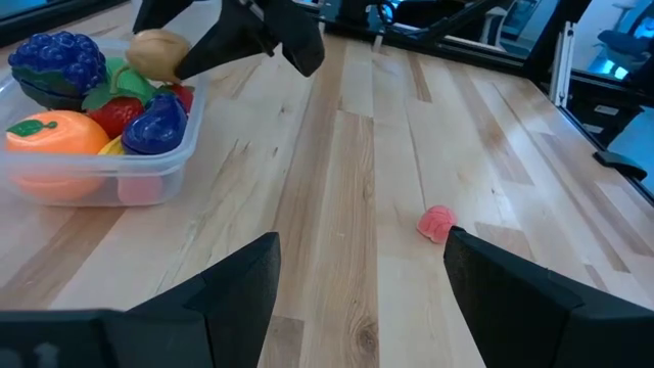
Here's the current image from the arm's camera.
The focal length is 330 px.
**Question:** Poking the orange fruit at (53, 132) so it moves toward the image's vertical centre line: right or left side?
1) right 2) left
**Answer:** 2)

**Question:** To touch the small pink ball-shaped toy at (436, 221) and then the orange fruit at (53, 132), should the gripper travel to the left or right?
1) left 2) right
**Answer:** 1)

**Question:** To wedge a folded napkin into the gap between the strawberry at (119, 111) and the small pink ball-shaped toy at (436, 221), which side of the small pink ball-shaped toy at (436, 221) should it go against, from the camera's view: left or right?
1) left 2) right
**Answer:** 1)

